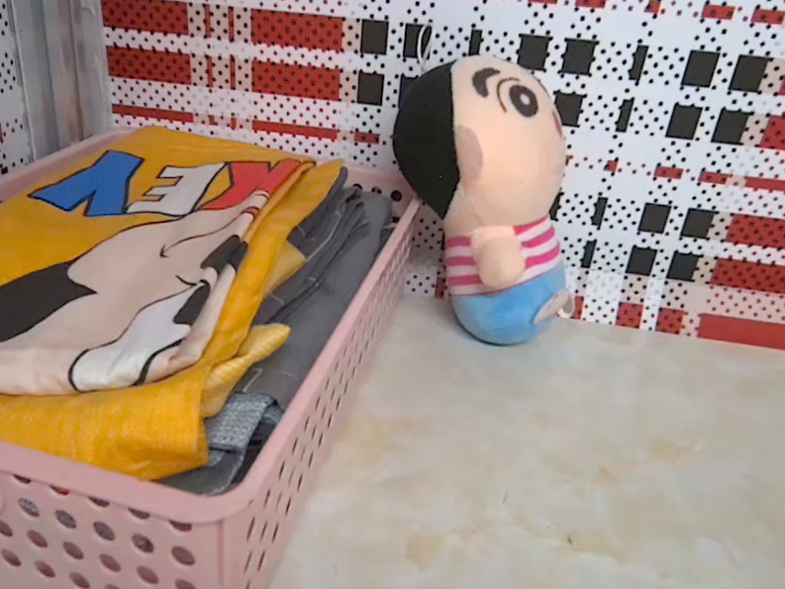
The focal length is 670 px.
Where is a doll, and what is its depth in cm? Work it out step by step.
Pixel: (480, 128)
Opposite edges: (449, 63), (548, 321)
Size in pixels = sqrt((548 - 449)**2 + (321 - 63)**2) = 276 px
Real size ~ 16.0 cm
Distance = focal length * real size / size in pixels = 670 * 16.0 / 276 = 38.8 cm
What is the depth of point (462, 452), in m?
0.357
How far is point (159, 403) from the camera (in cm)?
24.0
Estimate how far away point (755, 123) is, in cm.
46.3
